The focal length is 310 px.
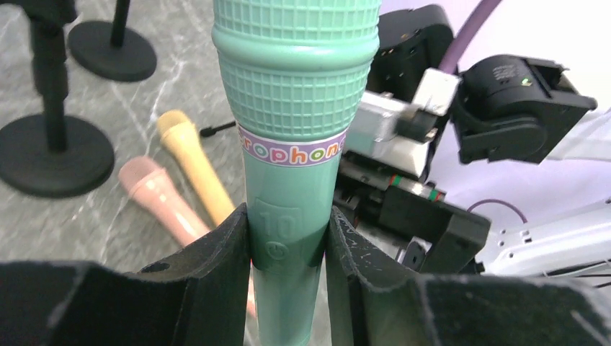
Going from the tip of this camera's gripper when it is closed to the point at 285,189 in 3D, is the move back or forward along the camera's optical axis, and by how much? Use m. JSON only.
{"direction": "back", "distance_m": 0.047}

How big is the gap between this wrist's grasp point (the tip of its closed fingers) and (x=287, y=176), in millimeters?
53

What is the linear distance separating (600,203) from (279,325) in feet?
1.32

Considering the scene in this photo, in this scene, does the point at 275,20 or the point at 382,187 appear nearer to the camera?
the point at 275,20

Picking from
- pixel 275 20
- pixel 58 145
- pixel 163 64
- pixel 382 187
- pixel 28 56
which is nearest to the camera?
pixel 275 20

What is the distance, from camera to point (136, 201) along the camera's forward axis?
373mm

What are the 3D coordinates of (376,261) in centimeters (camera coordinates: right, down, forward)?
(1.9, 2.3, 8.2)

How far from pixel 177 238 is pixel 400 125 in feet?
0.99

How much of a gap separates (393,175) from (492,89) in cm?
10.8

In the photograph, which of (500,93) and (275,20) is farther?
(500,93)

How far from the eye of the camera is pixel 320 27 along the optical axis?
0.232 feet

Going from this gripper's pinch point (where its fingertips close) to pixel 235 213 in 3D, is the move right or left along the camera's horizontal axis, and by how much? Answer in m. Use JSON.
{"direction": "left", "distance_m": 0.022}

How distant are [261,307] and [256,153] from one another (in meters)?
0.09

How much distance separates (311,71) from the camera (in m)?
0.08

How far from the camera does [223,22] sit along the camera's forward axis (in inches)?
3.01

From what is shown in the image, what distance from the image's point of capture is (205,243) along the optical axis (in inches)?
3.75

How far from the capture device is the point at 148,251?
351 millimetres

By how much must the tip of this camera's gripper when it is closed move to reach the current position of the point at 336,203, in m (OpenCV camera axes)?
(0.030, 0.004, 0.089)

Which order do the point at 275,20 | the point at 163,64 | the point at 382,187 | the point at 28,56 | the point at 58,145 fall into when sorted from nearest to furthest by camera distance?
the point at 275,20 < the point at 382,187 < the point at 58,145 < the point at 28,56 < the point at 163,64

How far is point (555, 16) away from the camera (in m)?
0.48

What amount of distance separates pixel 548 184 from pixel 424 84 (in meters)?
0.63

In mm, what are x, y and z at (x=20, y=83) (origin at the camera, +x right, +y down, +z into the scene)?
(-346, -111, 374)

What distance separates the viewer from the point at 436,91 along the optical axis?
14.3cm

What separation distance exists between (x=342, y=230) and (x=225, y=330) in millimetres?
49

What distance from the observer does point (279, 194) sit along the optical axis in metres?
0.10

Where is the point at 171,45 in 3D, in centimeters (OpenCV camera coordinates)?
(-23.6, -23.0, 54.6)
